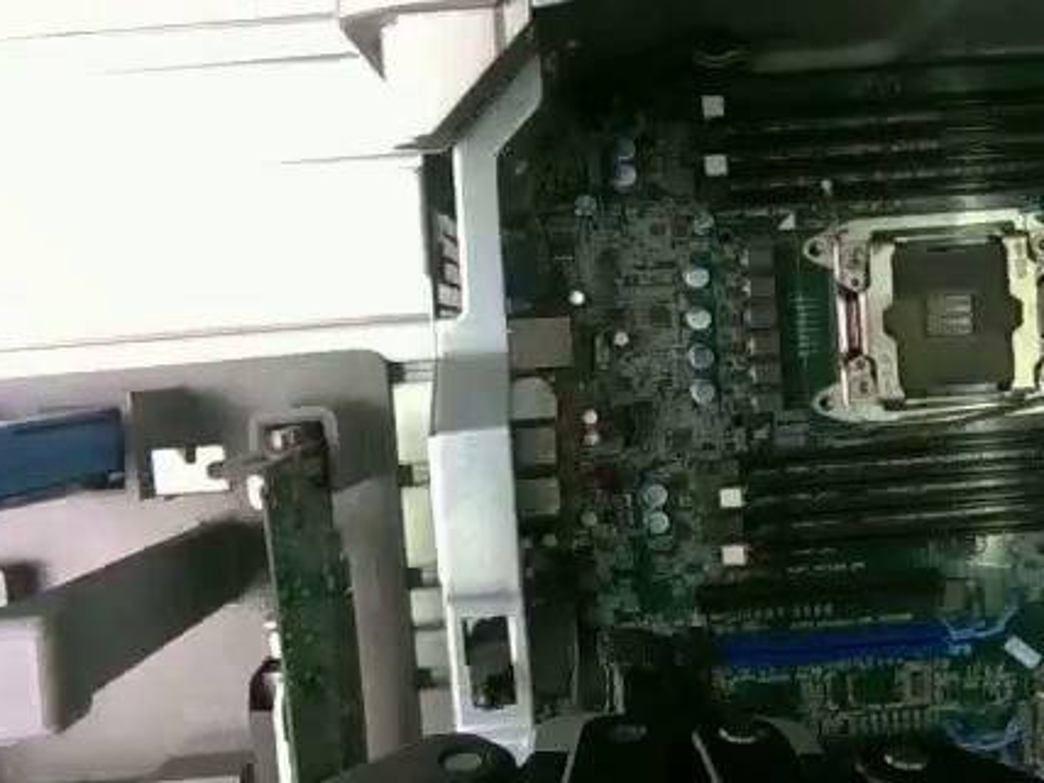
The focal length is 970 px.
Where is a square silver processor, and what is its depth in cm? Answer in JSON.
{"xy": [947, 297], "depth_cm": 35.1}
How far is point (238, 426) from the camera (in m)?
0.364
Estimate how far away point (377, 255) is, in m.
0.369
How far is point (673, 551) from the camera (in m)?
0.355
